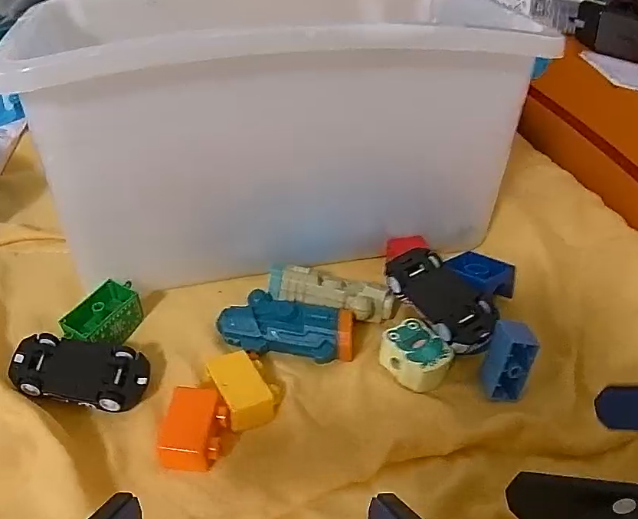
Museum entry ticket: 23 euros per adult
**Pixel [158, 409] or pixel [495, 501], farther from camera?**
pixel [158, 409]

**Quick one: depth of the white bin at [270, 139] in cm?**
25.7 centimeters

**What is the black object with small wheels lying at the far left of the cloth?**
A toy car base

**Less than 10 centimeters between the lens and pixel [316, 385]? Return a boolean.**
false

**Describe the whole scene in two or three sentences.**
A large, translucent white plastic container stands on a rumpled yellow cloth. In front of it lie scattered toy blocks in several colours, along with black toy car bases with wheels. Dark gripper parts show at the edges of the view, and an orange surface is visible at the upper right.

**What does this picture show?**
It shows colourful toy pieces scattered on a yellow cloth in front of a translucent white plastic tub.

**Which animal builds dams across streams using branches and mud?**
The beaver

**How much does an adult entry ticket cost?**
23 euros

